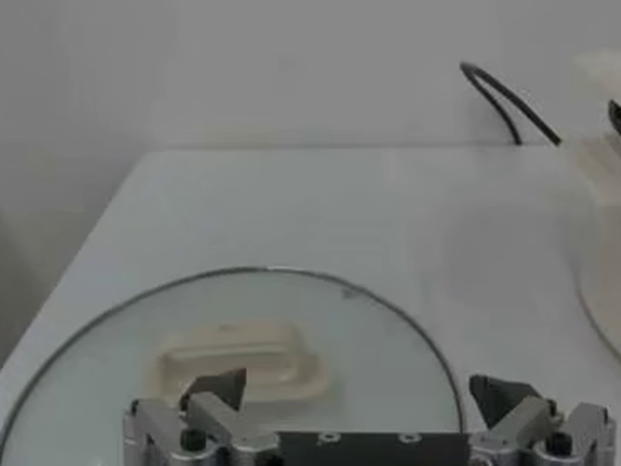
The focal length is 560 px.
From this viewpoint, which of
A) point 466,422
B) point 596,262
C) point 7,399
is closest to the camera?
point 466,422

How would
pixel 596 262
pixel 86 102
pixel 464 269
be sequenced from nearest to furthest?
pixel 596 262 → pixel 464 269 → pixel 86 102

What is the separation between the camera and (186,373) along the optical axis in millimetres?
318

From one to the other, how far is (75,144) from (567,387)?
58.0 centimetres

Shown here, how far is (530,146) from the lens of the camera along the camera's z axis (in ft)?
2.167

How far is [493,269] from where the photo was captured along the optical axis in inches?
18.34

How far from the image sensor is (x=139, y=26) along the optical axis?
1.952 ft

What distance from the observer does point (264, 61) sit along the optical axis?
2.014 ft

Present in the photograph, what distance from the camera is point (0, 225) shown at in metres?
0.723

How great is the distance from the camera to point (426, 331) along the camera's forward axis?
398 millimetres

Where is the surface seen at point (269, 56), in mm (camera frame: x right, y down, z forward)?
(-44, -191, 610)

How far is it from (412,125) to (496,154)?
10.4 centimetres

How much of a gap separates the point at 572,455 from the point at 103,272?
1.337ft

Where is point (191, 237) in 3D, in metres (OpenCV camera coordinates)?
(-0.109, 0.004, 0.516)

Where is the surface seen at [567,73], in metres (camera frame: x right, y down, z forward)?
(0.289, -0.179, 0.615)

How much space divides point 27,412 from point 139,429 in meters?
0.219

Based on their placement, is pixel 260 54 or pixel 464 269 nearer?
pixel 464 269

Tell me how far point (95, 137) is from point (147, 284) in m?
0.280

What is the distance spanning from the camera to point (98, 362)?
1.251ft

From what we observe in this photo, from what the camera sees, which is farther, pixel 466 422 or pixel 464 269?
pixel 464 269

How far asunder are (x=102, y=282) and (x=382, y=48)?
1.230 ft

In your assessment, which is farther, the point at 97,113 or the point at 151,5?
the point at 97,113

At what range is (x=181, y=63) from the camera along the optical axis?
0.615 metres
